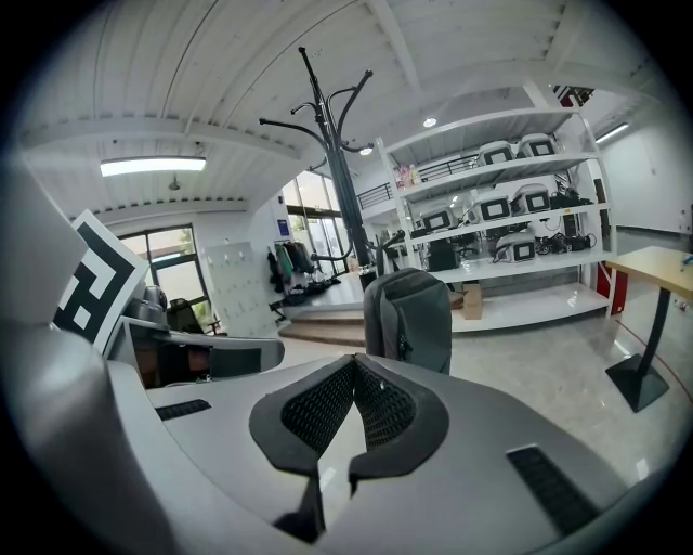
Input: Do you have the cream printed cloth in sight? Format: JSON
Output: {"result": false}
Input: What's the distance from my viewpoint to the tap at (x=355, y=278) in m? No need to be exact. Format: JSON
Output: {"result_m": null}
Input: How much is the distance from the spot at (x=461, y=181) to the spot at (x=211, y=267) in m? No need to be exact. Format: JSON
Output: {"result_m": 3.4}
Input: Find the backpack and give the pixel. Format: JSON
Output: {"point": [412, 320]}
Input: Estimate the camera's range to the rack at (x=338, y=175). Use m. No need to be exact. Format: JSON
Output: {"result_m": 0.4}
Input: Can you estimate how far the spot at (x=356, y=365) is from the spot at (x=298, y=193) in m? No need to be exact. Format: JSON
Output: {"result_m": 5.8}
